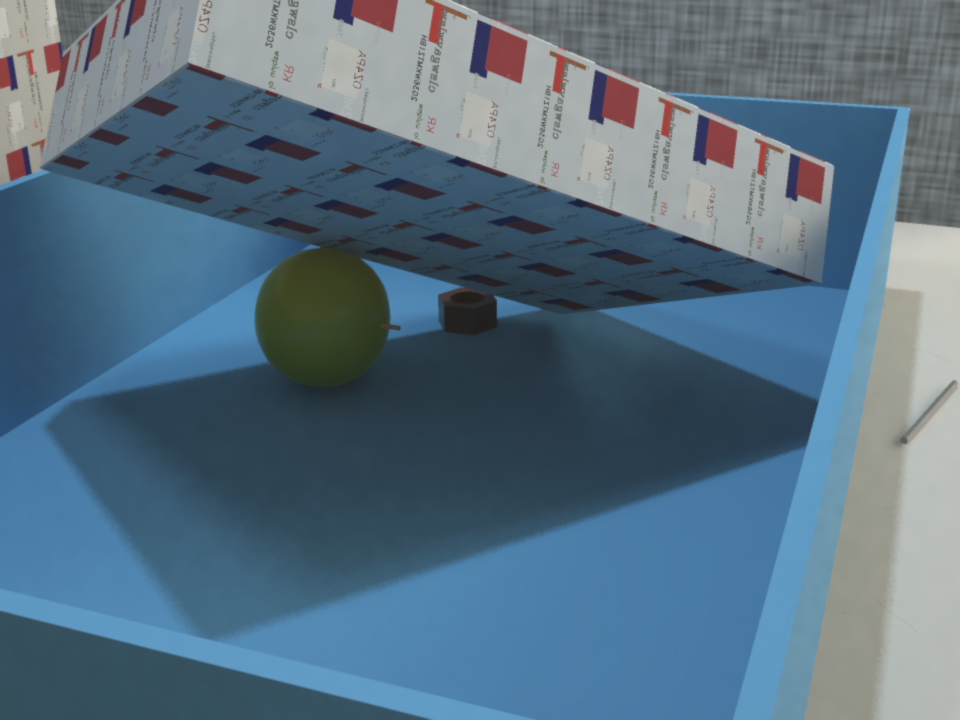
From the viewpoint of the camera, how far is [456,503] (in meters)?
0.524

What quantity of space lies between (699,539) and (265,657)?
0.289 meters

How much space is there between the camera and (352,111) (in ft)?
1.383

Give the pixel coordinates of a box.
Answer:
(435, 150)

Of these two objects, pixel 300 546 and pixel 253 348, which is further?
pixel 253 348

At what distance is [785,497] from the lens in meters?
0.527

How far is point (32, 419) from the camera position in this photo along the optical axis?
1.982 ft

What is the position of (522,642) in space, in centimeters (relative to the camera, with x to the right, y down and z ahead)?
(1.5, 10.2, 43.4)

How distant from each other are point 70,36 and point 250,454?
826mm

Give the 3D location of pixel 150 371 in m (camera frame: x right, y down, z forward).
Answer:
(-0.181, 0.006, 0.657)

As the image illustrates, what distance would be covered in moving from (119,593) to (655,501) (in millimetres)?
227

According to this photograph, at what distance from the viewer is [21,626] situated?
255mm

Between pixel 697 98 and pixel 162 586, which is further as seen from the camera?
pixel 697 98

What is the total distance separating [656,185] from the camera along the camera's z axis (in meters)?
0.499

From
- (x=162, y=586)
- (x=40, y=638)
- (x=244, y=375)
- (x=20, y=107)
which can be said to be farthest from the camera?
(x=20, y=107)

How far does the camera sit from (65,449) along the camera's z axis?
1.883 ft

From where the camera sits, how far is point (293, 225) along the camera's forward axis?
591mm

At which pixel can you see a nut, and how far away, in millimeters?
(467,311), 696 millimeters

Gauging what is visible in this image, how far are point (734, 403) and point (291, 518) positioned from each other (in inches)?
9.41
